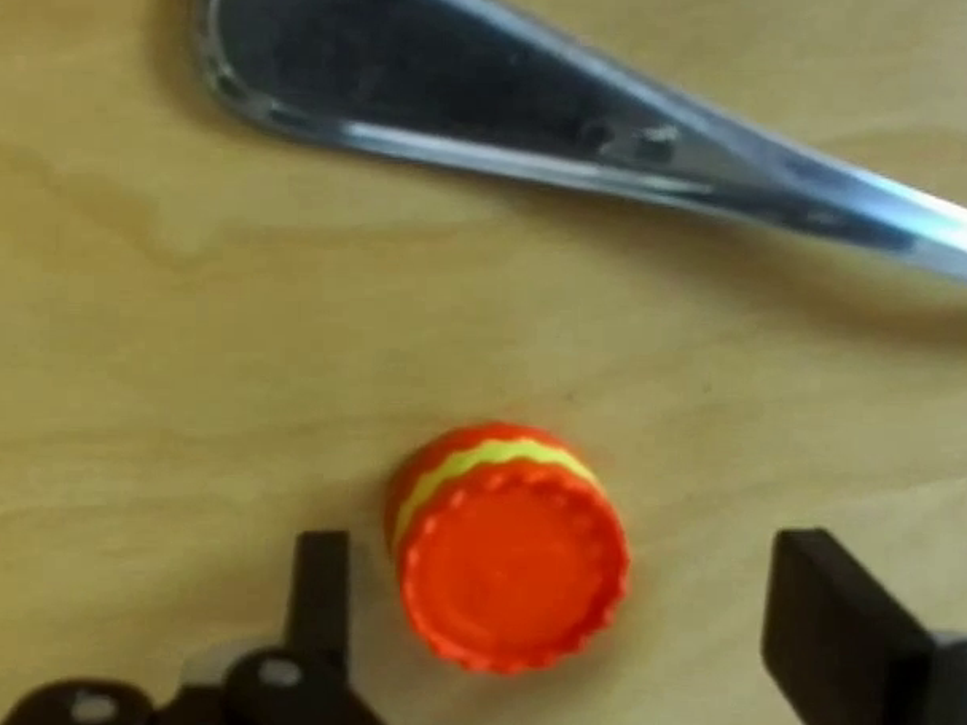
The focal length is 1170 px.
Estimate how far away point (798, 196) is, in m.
0.150
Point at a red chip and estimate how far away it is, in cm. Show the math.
Pixel: (518, 569)
Edge pixels: (479, 424), (537, 669)
Span in pixels = √((537 - 479)² + (669 - 424)²) = 252 px
Physical span ≈ 3.5 cm
Depth = focal length × physical span / span in pixels = 1170 × 3.5 / 252 = 16.2 cm
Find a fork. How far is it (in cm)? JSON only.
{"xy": [684, 163], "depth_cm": 14.8}
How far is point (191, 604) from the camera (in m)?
0.174
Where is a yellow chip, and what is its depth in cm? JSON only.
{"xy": [518, 454], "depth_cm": 15.7}
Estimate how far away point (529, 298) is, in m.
0.158
